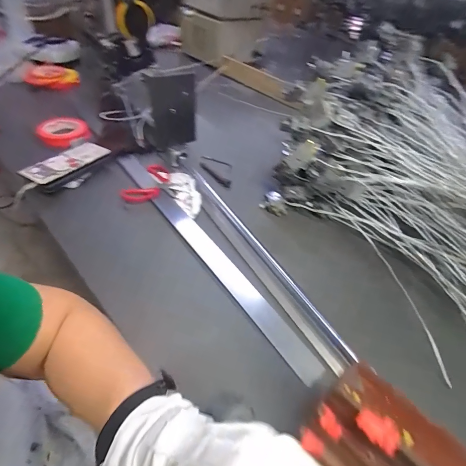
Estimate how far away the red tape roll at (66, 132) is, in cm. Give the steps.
Opposite edges: (35, 132), (90, 132)
Physical span ≈ 13.8 cm
Span in pixels = 90 - 35 = 55 px
Focal length ≈ 290 px
Distance = focal length · physical span / span in pixels = 290 · 13.8 / 55 = 72.8 cm
